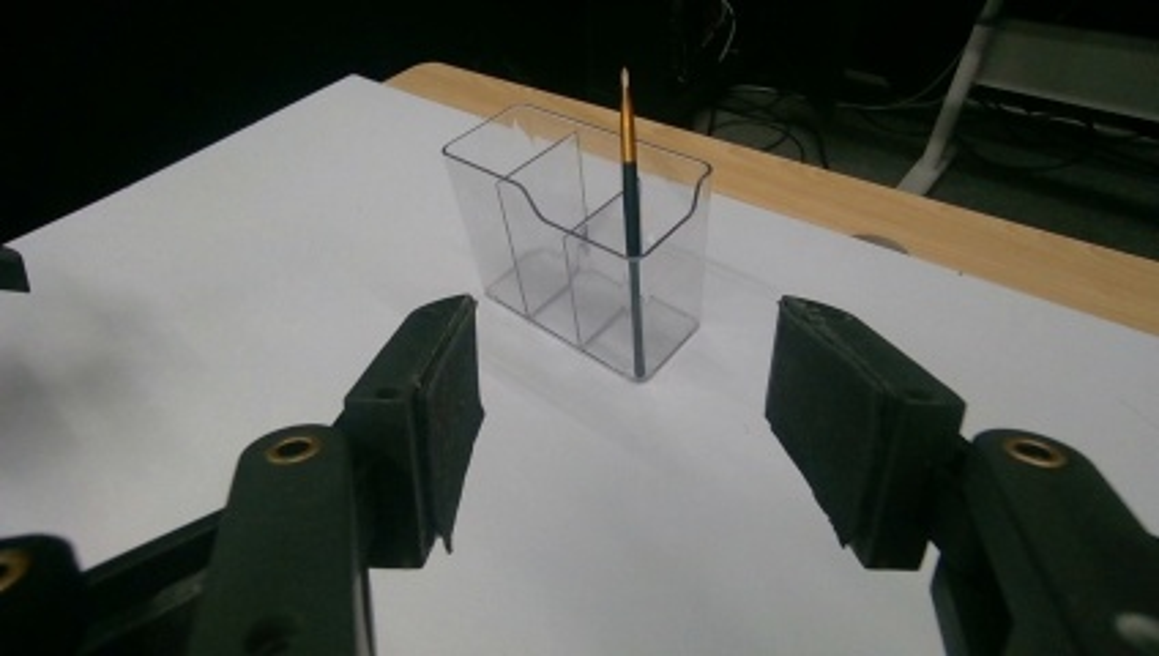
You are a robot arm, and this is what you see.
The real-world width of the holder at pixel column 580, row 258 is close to 14 centimetres.
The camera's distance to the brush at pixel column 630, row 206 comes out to 29 centimetres.
